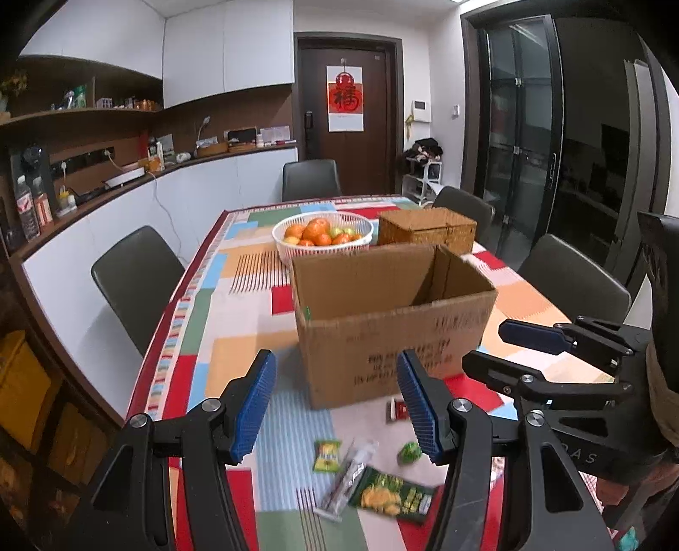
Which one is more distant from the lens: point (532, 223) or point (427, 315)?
Point (532, 223) is deeper.
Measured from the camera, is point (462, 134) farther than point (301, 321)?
yes
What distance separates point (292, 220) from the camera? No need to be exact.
I'd say 72 cm.
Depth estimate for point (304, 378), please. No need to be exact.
About 35 cm from the camera.
